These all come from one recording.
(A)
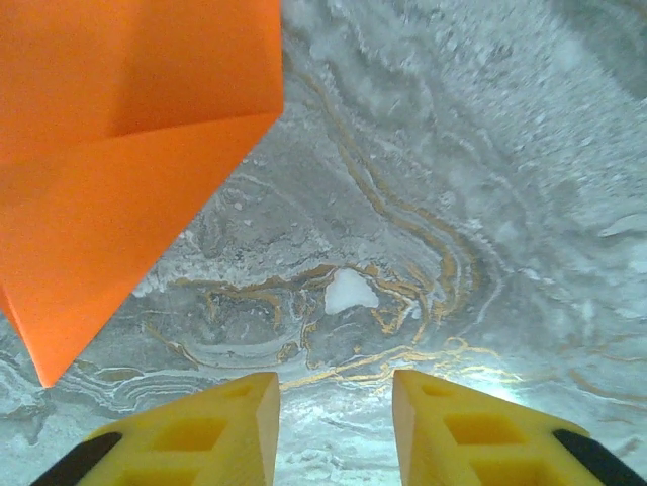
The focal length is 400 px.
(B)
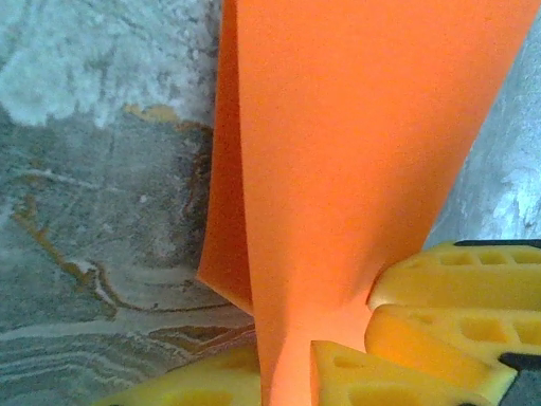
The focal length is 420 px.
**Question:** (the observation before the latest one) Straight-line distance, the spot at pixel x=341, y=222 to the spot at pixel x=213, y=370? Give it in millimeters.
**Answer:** 76

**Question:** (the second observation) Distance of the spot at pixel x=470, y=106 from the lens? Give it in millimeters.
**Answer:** 122

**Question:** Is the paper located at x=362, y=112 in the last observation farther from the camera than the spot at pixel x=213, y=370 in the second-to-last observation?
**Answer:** no

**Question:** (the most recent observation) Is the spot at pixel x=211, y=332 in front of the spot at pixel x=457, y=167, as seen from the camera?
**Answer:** yes

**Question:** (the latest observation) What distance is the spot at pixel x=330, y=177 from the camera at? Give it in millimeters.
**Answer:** 87

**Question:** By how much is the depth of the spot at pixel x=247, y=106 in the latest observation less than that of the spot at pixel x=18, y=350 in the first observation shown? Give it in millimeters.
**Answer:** 83

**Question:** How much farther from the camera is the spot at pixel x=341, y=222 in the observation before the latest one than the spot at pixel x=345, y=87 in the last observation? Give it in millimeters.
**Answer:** 75

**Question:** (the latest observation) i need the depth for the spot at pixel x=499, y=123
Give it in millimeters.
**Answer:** 148

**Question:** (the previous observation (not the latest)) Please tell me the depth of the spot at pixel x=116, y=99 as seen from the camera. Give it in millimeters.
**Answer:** 133

